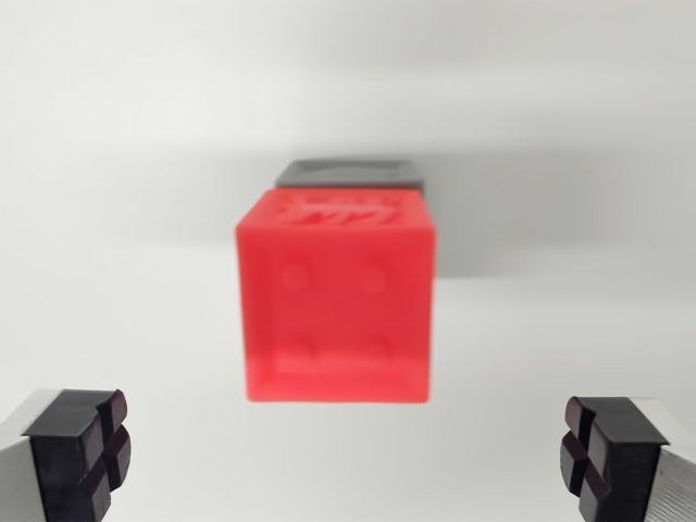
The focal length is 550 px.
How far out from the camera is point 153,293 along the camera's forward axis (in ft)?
0.860

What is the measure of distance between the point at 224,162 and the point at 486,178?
11.6 cm

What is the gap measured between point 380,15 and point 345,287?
0.431ft

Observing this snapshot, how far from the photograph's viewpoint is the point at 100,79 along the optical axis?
236 millimetres

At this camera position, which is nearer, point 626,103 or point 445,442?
point 626,103

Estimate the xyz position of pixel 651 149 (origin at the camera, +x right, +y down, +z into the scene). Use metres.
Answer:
(0.127, -0.049, 0.239)

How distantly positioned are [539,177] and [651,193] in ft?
0.163

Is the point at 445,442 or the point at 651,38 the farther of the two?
the point at 445,442

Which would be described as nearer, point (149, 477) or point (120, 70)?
point (120, 70)

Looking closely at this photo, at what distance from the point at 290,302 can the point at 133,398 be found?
0.545 ft

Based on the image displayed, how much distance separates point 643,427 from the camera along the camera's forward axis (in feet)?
0.311

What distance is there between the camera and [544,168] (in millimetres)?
242

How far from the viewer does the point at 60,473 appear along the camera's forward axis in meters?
0.091

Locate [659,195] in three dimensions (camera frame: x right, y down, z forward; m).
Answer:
(0.133, -0.030, 0.244)

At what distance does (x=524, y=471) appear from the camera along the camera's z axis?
0.286 meters

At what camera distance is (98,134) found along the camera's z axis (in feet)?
0.794

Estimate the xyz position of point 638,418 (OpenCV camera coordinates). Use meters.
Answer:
(0.050, 0.027, 0.098)

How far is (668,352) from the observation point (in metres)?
0.266

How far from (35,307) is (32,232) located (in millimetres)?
37

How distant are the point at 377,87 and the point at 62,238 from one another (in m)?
0.159

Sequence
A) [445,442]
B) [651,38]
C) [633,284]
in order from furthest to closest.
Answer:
[445,442] > [633,284] > [651,38]

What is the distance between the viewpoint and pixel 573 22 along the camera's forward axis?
0.225 meters

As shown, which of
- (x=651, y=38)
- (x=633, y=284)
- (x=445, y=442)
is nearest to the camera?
(x=651, y=38)
